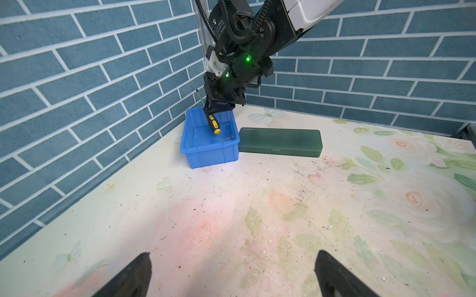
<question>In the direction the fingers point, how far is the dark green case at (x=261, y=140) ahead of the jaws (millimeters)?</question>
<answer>318</answer>
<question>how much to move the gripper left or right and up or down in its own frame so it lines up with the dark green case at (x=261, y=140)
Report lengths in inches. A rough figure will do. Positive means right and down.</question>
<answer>(3, 3)</answer>
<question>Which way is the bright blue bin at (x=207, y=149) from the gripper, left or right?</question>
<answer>left</answer>
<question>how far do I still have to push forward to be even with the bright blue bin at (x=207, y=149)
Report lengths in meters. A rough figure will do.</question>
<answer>0.26</answer>
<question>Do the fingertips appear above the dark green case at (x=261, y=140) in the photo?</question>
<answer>no</answer>
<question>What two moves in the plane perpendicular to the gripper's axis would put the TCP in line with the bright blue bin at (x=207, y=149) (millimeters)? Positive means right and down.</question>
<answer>(-58, 65)</answer>
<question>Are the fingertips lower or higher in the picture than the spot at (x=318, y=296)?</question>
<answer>higher</answer>
